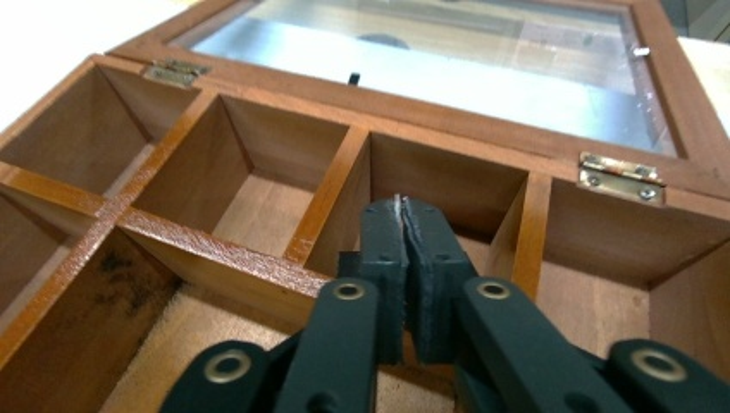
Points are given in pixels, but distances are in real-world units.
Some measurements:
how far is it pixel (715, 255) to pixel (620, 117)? 2.9 inches.
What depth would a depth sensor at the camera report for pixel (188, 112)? 5.6 inches.
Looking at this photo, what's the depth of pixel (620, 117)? 6.6 inches.
